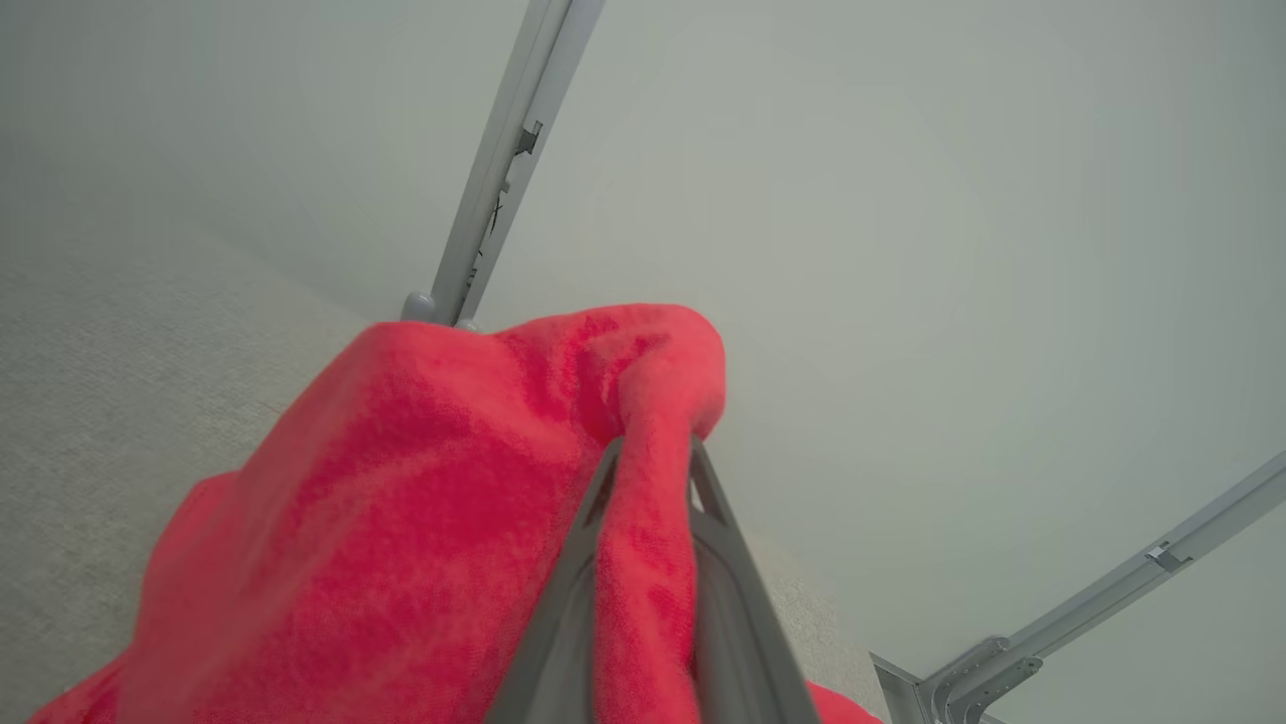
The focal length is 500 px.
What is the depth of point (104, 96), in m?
0.580
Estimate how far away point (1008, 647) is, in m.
0.720
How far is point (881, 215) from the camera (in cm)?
53.5
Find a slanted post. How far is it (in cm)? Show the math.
Pixel: (503, 170)
Endpoints: (477, 149), (532, 171)
Size in pixels = √((532 - 477)² + (171 - 149)²) = 59 px
True size ≈ 6.8 cm
Distance from the camera = focal length · true size / size in pixels = 500 · 6.8 / 59 = 57.6 cm
